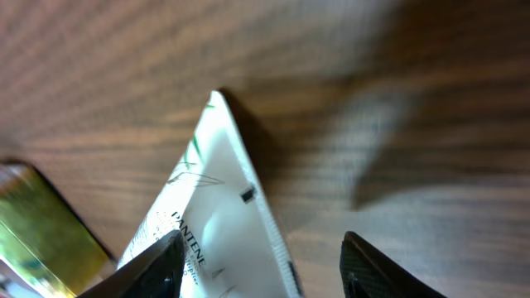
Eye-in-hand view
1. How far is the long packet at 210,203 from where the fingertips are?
1.0 inches
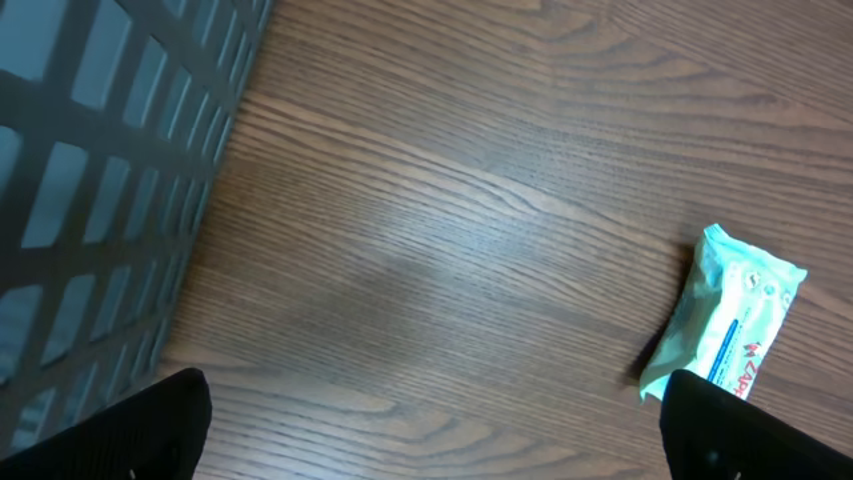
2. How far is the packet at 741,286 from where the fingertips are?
10.6 inches
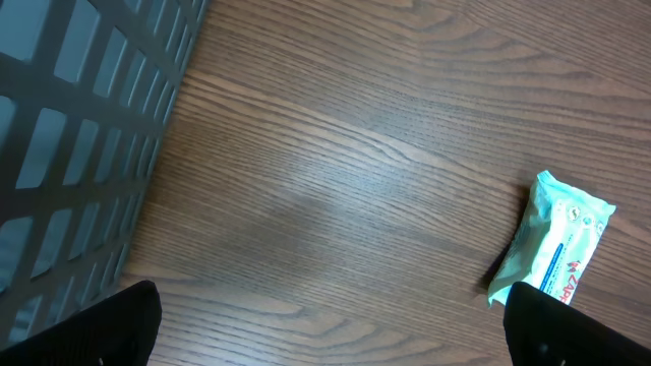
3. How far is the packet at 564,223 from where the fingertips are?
10.5 inches
